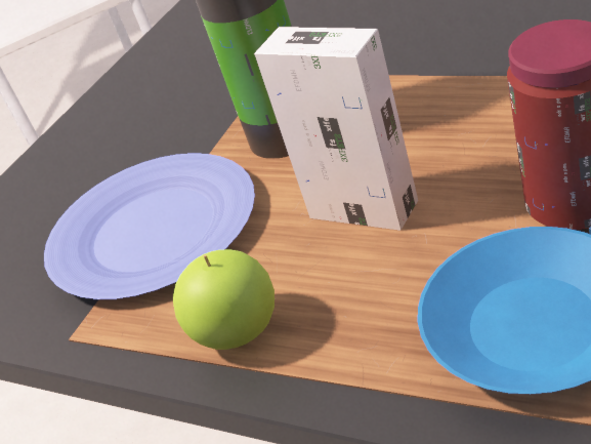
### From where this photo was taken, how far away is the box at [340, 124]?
Close to 0.697 m.

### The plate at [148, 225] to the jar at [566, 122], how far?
My estimate is 0.404 m.

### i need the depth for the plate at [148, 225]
About 0.844 m.

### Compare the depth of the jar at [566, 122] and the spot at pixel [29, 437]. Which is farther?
The spot at pixel [29, 437], it's more distant.

